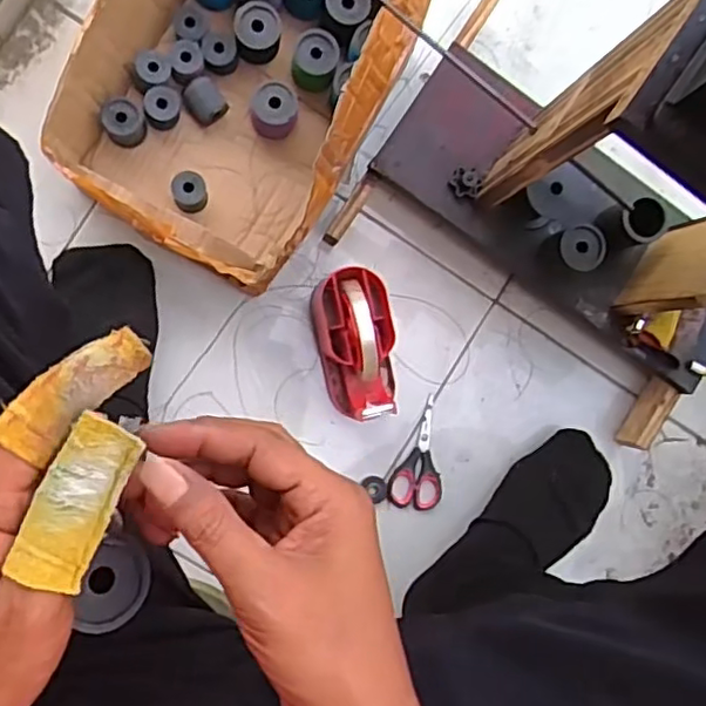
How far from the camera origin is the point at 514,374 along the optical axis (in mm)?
787

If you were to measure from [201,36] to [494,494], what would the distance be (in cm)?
55.2

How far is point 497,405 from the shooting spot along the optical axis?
787 mm

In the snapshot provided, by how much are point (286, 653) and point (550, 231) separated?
21.21 inches

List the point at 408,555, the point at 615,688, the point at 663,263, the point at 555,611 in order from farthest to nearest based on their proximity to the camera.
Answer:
the point at 408,555, the point at 663,263, the point at 555,611, the point at 615,688

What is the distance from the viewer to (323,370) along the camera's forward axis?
0.75 m

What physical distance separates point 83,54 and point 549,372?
0.56 m

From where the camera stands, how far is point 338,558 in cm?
30.1

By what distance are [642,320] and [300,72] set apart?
0.42m

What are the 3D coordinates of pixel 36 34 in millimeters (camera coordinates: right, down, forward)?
(-314, -316, 717)

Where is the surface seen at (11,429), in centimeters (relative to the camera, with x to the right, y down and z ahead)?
(-13.5, 3.0, 28.6)

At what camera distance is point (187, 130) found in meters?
0.74

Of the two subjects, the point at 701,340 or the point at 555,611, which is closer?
the point at 555,611

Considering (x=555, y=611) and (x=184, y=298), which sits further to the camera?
(x=184, y=298)

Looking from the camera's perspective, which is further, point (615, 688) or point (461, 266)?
point (461, 266)

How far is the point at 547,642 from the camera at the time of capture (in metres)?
0.42

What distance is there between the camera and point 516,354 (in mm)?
787

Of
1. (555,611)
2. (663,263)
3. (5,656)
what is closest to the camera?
(5,656)

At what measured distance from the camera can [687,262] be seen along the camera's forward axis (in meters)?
0.64

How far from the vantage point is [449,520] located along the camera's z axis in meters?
0.78

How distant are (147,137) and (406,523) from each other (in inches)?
18.92

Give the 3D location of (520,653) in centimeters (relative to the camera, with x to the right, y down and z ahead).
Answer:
(9.7, 17.5, 42.0)

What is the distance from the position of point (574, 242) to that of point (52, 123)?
1.569 feet
